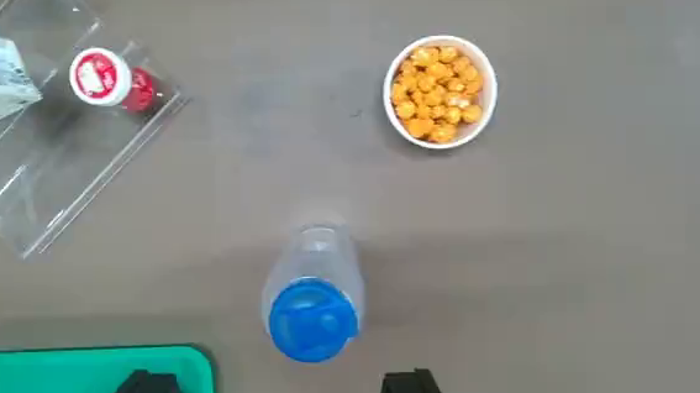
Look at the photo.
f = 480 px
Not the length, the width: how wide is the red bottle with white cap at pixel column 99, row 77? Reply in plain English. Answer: That'd be about 4.9 cm.
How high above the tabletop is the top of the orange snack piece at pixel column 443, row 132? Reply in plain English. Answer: Its top is 5.9 cm up.
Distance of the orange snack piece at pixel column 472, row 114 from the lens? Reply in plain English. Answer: It's 51.2 cm away.
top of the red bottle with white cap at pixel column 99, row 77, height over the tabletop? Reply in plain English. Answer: It reaches 11.5 cm.
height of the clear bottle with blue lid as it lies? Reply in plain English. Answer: It stands 25.1 cm high.
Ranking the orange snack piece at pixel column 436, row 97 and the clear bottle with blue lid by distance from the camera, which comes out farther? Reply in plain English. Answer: The orange snack piece is deeper.
